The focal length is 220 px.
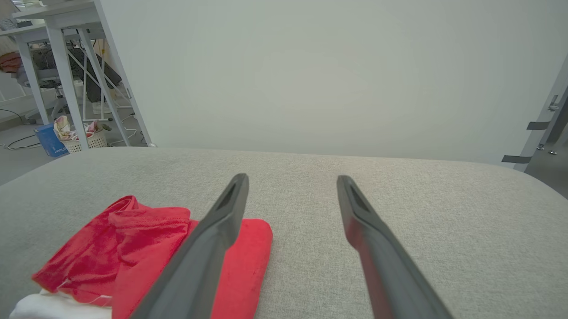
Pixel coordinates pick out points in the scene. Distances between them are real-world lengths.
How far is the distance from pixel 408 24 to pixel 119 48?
0.84 meters

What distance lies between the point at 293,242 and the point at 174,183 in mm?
239

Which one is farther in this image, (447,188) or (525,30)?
(525,30)

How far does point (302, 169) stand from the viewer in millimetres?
414

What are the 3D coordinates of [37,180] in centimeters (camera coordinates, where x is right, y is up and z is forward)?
(-51.2, -4.4, 44.0)

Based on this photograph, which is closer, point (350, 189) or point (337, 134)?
point (350, 189)

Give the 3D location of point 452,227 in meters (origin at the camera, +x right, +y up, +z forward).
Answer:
(0.207, -0.084, 0.270)

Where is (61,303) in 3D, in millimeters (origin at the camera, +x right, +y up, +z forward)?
(-200, -129, 187)

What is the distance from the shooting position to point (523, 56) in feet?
1.47

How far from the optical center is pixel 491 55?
465mm

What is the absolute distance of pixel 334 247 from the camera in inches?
9.86

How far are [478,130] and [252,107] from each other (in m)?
0.61

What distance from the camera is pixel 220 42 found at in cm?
60.9

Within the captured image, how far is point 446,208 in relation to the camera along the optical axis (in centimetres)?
30.0

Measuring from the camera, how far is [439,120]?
560 mm

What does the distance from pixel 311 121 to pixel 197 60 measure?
0.38m

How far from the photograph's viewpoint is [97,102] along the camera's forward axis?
7.558 feet

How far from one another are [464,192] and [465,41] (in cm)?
35.6

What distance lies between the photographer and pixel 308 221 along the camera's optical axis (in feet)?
0.94

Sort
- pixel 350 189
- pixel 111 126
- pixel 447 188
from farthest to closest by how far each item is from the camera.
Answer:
pixel 111 126 → pixel 447 188 → pixel 350 189

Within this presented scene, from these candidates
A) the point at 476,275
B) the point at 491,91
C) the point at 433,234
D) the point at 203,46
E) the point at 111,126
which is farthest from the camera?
the point at 111,126

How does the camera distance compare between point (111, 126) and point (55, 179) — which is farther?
point (111, 126)

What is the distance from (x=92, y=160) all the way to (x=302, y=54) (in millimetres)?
563
